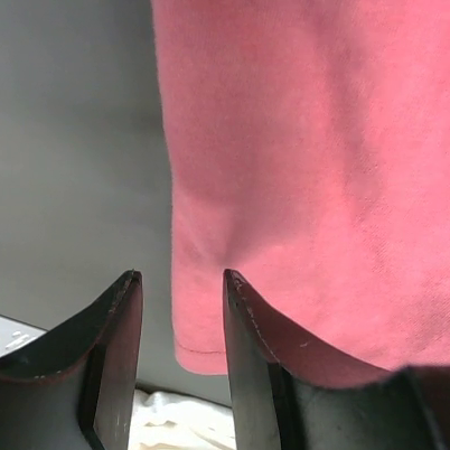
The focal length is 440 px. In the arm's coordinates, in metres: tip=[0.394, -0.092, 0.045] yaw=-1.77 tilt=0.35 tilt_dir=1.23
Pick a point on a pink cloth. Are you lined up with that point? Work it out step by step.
Pink cloth: at (347, 92)
Spot straight below the gripper: (189, 260)
Offset right in the picture ≈ 0.036 m
Offset up in the picture ≈ 0.066 m
Picture right, in the arm's axes = (cos(yaw), sin(yaw)) = (cos(-1.77), sin(-1.77)) = (-0.198, -0.980)
Picture up, in the arm's axes = (-sin(yaw), cos(yaw)) = (0.980, -0.198)
Move = offset right · picture right + offset up · picture up = 0.036 · (-0.198, -0.980) + 0.066 · (0.980, -0.198) = (0.058, -0.048) m
New position = tip + move = (0.394, -0.092) + (0.058, -0.048) = (0.452, -0.140) m
Distance to move = √(0.058² + (-0.048)²) = 0.075 m
Lined up (within 0.02 m)? 0.075 ≥ 0.02, so no
